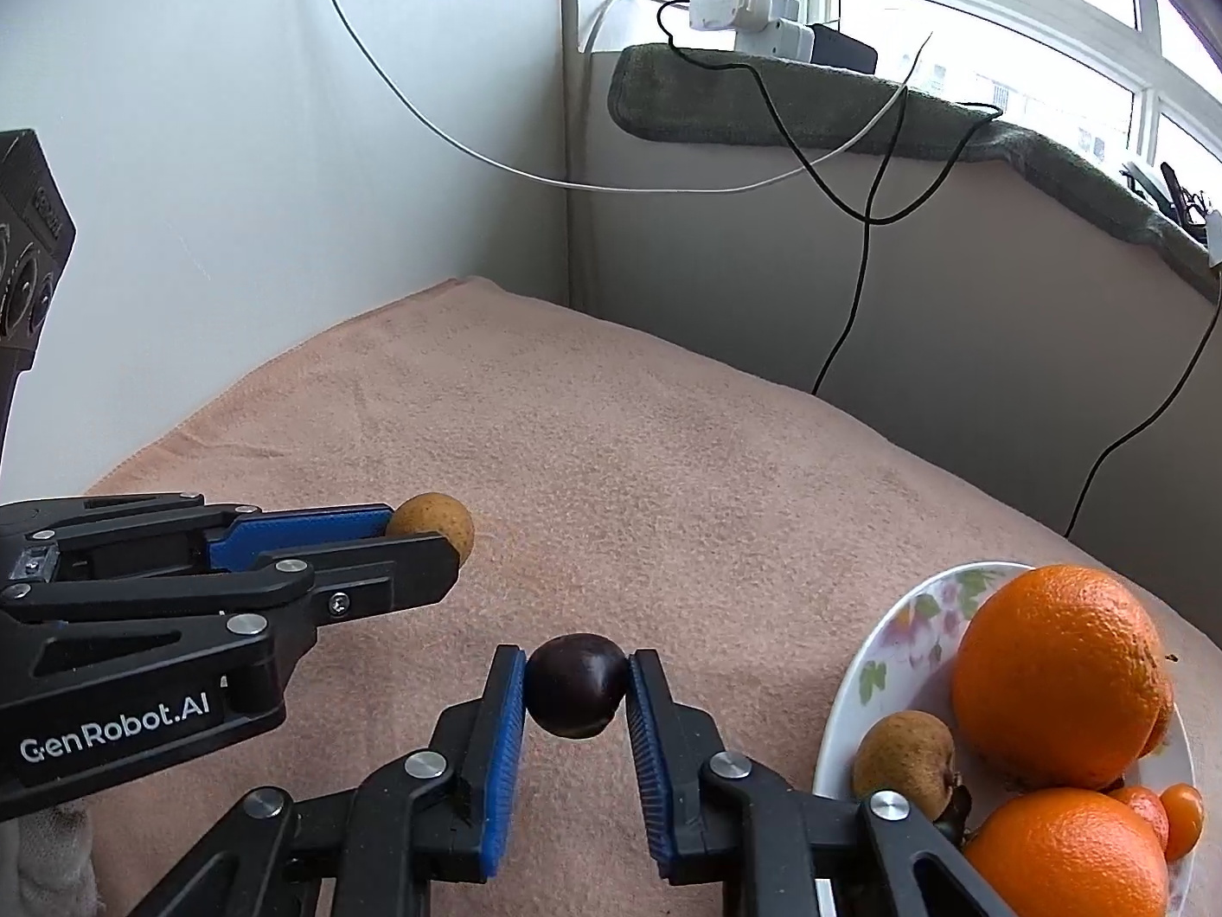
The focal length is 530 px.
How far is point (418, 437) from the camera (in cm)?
24.2
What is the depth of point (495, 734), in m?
0.087
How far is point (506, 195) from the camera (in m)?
0.377
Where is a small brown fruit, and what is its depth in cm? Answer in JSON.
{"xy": [905, 762], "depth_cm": 9.2}
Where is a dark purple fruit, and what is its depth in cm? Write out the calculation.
Pixel: (576, 686)
Edge pixels: (571, 739), (580, 632)
Apparent size = sqrt((580 - 571)^2 + (739 - 632)^2) = 107 px
True size ≈ 2.4 cm
Depth = focal length * true size / apparent size = 530 * 2.4 / 107 = 11.9 cm
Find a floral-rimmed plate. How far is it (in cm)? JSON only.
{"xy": [905, 624], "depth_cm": 13.4}
